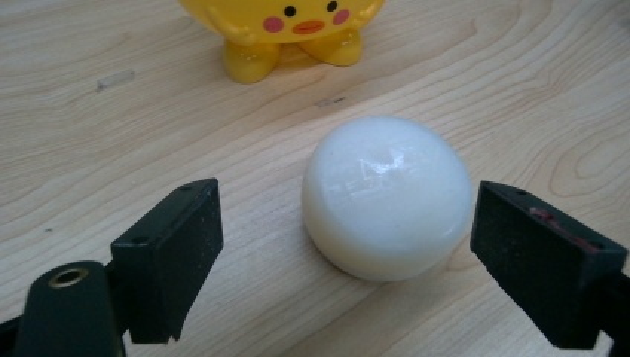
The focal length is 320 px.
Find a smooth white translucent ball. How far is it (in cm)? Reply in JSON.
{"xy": [388, 189], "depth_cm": 11.2}
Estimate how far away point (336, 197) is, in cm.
11.4
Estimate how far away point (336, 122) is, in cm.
18.0
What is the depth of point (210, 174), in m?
0.157
